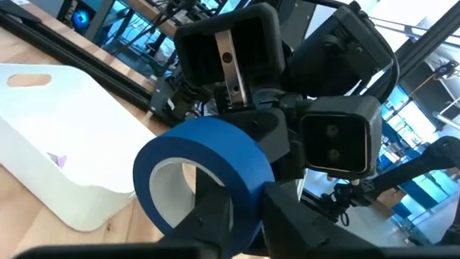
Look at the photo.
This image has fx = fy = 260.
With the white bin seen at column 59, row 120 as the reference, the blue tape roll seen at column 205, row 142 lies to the right in the picture.
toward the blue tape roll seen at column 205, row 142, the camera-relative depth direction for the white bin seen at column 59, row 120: closer
